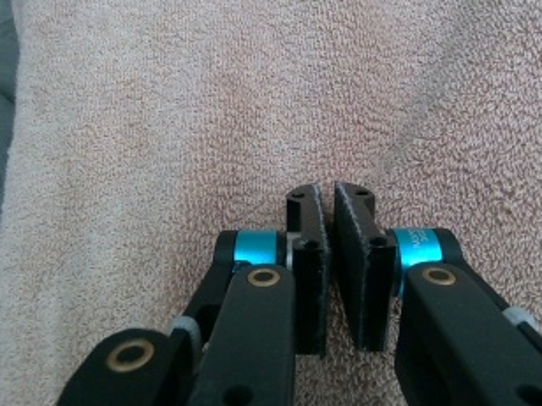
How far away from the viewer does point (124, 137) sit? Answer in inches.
around 6.1in
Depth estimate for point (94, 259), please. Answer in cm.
around 14.6cm
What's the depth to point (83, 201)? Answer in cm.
around 15.2cm
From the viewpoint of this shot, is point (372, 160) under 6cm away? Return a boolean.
false
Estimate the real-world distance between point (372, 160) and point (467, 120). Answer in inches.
around 1.4in
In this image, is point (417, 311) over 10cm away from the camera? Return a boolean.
false
